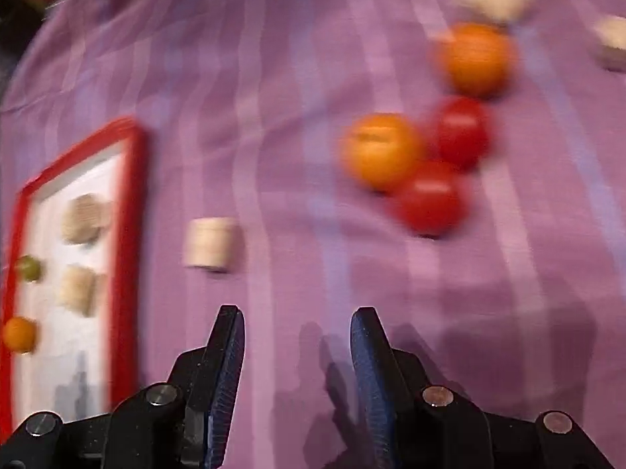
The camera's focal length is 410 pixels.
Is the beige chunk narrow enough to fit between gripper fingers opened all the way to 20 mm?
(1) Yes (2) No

2

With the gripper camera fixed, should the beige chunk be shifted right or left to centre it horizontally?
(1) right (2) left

1

